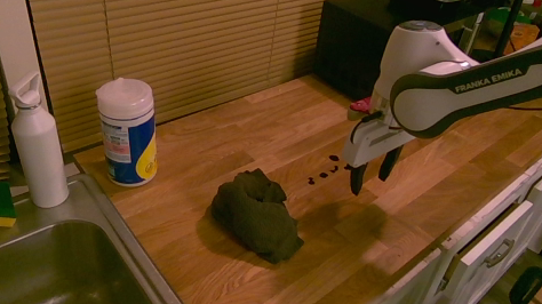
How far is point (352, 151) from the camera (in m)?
0.804
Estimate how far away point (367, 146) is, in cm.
80.5
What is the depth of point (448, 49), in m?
0.710
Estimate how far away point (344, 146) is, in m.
0.818
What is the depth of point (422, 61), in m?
0.730
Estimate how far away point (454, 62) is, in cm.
70.3
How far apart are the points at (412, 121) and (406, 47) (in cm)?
13.7
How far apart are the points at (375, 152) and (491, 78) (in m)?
0.289
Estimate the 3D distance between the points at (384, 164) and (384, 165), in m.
0.003
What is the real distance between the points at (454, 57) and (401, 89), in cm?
11.5
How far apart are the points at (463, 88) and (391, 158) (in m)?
0.338
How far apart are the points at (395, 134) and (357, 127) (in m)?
0.110
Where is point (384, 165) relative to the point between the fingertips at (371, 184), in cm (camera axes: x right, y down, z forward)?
3.0, -3.9, 0.8
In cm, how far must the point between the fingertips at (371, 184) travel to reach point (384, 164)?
5.2
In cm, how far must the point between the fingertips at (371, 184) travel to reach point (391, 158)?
6.8
